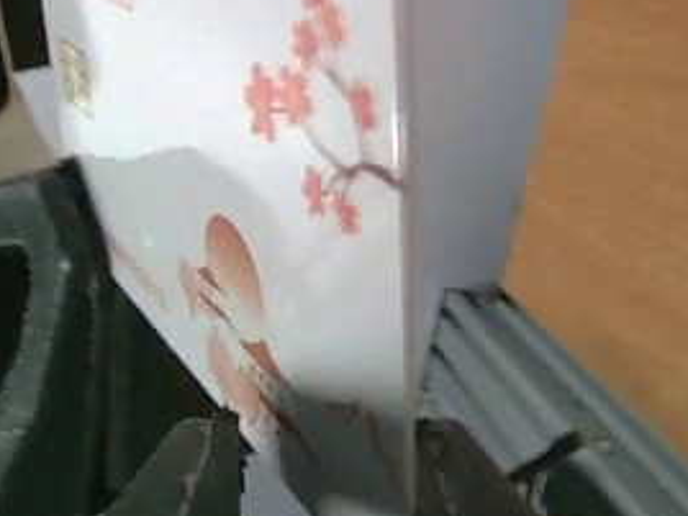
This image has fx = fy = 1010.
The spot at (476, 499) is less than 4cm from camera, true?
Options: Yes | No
No

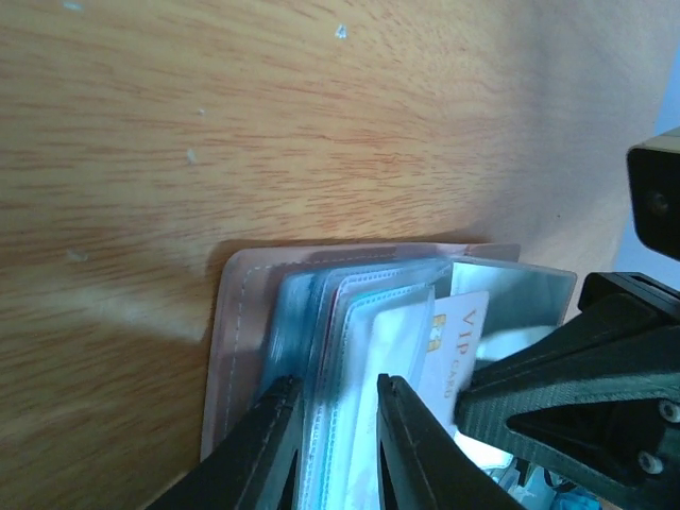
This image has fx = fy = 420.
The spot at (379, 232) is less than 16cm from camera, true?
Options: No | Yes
Yes

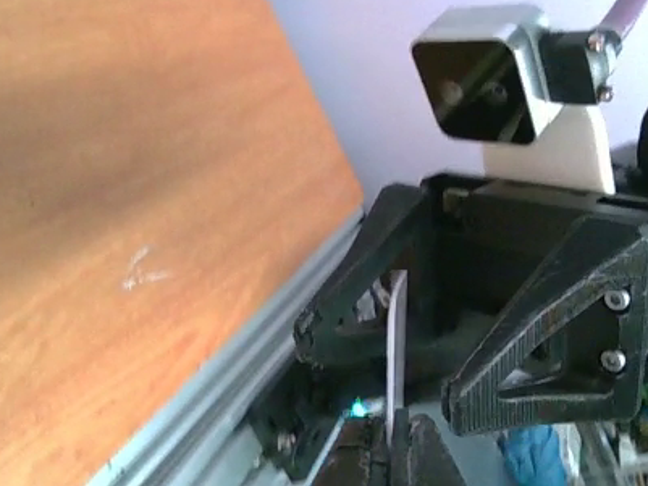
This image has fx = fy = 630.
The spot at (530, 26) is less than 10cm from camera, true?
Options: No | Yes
No

